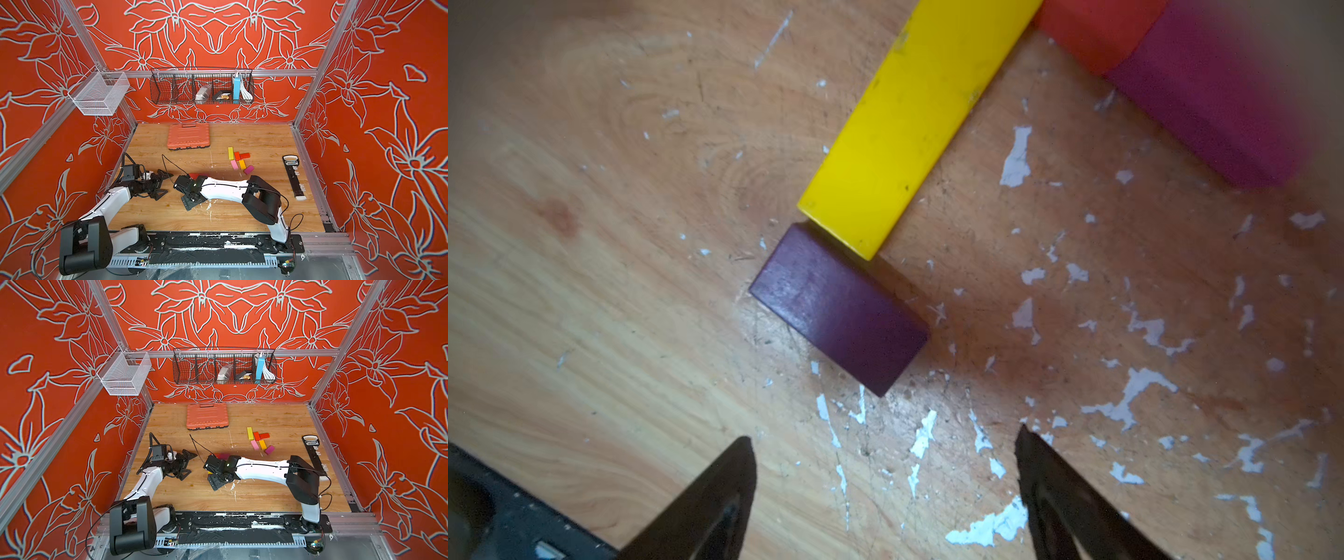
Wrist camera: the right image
The purple block at (840, 309) — how much sideways and how much up or down to line up? Use cm.
1.7 cm to the left; 2.9 cm up
The red block at (1093, 29) — how much sideways and how much up or down to line up? Use cm.
6.0 cm to the right; 10.7 cm up
The magenta block at (1215, 97) — how much sideways and how much up or down to line up? Use cm.
9.7 cm to the right; 9.0 cm up
The long yellow block at (908, 120) — how much sideways and how much up or down to line up? Use cm.
0.6 cm to the right; 8.4 cm up
What distance along the pointing axis separates the jaws from the magenta block at (1215, 97)? Use cm.
4.3 cm
Find the depth of the purple block at (840, 309). Use cm.
11.0 cm
